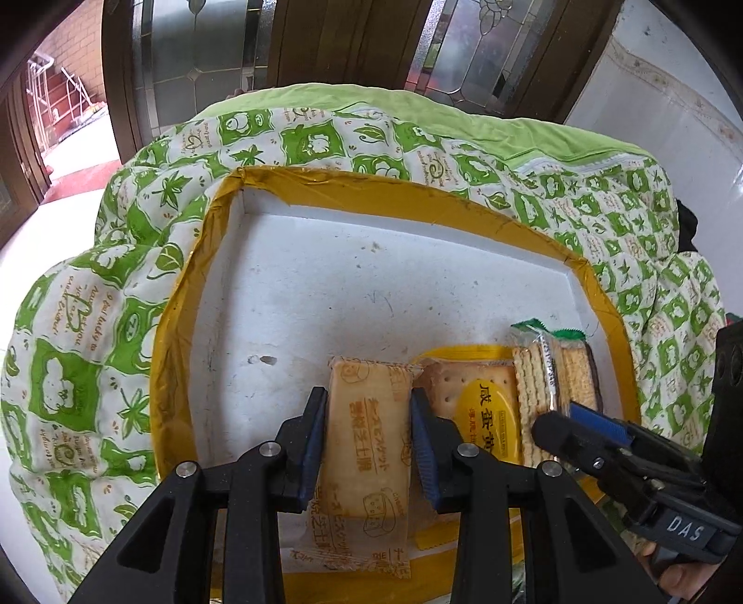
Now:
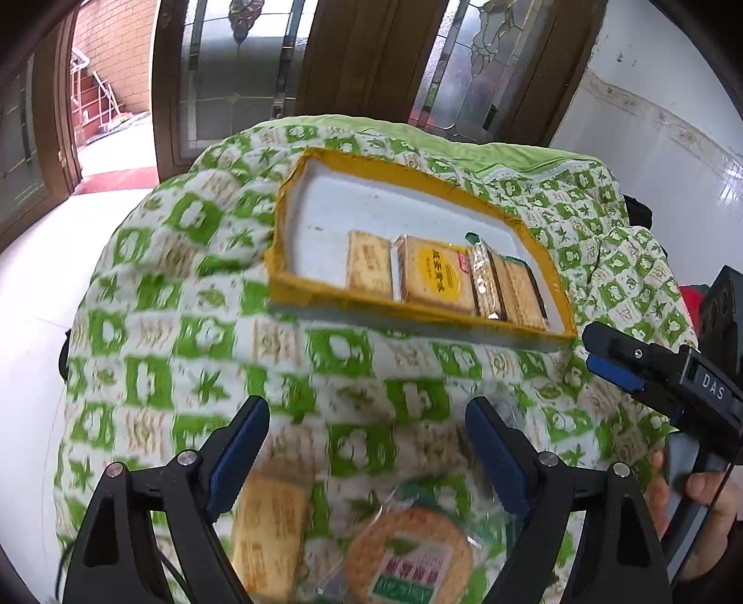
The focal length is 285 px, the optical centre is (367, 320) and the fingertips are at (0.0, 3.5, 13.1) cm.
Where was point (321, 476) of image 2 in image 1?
out of view
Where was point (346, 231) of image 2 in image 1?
[322, 361]
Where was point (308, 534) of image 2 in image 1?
out of view
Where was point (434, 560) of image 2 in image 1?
out of view
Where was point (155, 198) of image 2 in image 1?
[11, 352]
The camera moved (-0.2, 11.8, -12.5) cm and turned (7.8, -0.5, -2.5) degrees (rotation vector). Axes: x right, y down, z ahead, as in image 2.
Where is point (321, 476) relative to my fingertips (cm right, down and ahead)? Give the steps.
In image 1: out of view, so can't triangulate
Estimated depth: about 14.9 cm
Right of the camera: about -2.8 cm
Down from the camera: about 9.2 cm
From the fingertips = (right, down, depth) - fingertips = (-2.8, 9.2, 14.9) - (0.0, 3.5, 13.1) = (-2.8, 5.7, 1.8) cm
Between the fingers? no
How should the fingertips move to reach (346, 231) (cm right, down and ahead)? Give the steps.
In image 1: (322, 361)
Lens distortion: small
Corrected for the turn = (322, 361) rotated by (-7.8, 0.5, 2.5) degrees = (321, 400)
Parallax in y = 400 - 231 = 169 px
Pixels from centre = 400 - 320 = 80 px
Depth = (focal length * move down - pixels from centre * move ahead) / parallax = (285 * 11.8 - 80 * (-12.5)) / 169 = (3363 - (-1000)) / 169 = 4363 / 169 = 25.8 cm
Right of the camera: about -2.0 cm
Down from the camera: about -8.4 cm
From the fingertips = (right, down, depth) - fingertips = (-2.0, -8.4, 25.8) - (0.0, 3.5, 13.1) = (-2.0, -11.9, 12.7) cm
Between the fingers? no
